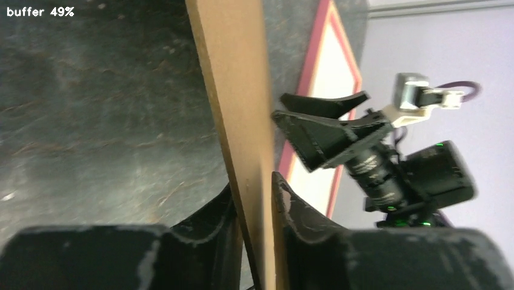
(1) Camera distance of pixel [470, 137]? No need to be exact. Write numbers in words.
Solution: Six hundred fifty-seven millimetres.
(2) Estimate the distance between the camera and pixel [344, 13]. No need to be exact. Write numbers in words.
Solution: Five hundred ninety-one millimetres.
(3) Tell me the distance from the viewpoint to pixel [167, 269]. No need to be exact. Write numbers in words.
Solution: Thirty-three millimetres.
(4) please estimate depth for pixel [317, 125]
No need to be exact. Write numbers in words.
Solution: Two hundred ninety-two millimetres.
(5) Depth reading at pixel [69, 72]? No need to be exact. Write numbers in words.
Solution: One hundred sixty-five millimetres.
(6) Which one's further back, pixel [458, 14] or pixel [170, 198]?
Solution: Pixel [458, 14].
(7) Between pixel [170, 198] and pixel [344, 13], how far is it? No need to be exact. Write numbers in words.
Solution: Five hundred sixty-two millimetres.
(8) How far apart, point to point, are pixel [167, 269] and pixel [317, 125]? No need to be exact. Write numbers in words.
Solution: Two hundred seventy-one millimetres.
